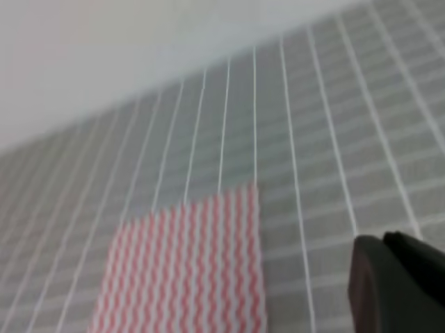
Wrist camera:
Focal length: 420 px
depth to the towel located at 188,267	0.437 m
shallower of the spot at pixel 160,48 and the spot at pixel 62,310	the spot at pixel 62,310
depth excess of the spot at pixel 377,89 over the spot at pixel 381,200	0.111 m
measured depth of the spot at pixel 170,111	0.703 m
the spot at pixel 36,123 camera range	0.878 m
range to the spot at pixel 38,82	0.807 m
